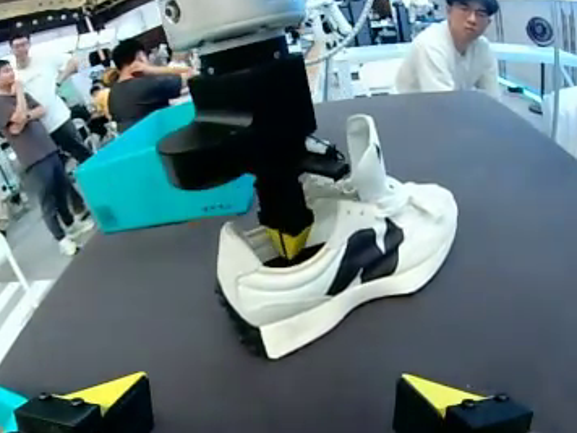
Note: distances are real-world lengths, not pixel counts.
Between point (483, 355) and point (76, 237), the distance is 280cm.
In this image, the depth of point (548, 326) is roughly 25cm.
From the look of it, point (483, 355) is 25cm from the camera.
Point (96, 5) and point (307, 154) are 934cm apart.
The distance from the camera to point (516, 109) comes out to 301cm.
